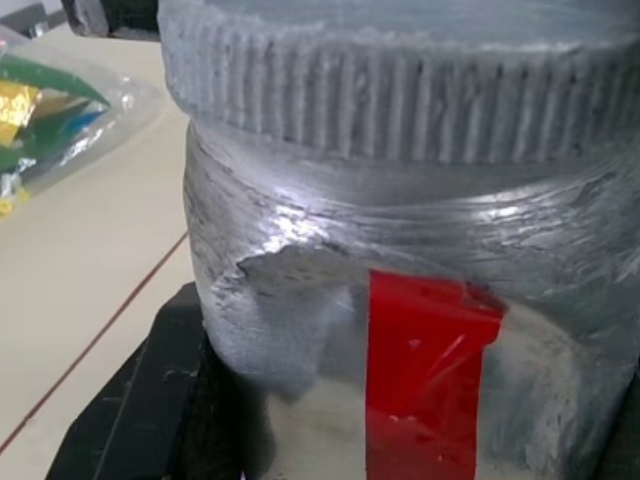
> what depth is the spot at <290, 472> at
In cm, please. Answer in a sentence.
It's about 7.2 centimetres away.
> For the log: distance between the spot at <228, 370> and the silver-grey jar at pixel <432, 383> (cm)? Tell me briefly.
Looks like 2.3 centimetres.
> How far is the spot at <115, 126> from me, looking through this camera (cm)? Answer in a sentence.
I'd say 45.9 centimetres.
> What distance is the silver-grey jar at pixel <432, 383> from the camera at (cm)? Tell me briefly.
Somewhere near 5.9 centimetres.
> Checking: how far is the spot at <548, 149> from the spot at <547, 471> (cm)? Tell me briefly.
Around 3.6 centimetres, point to point.
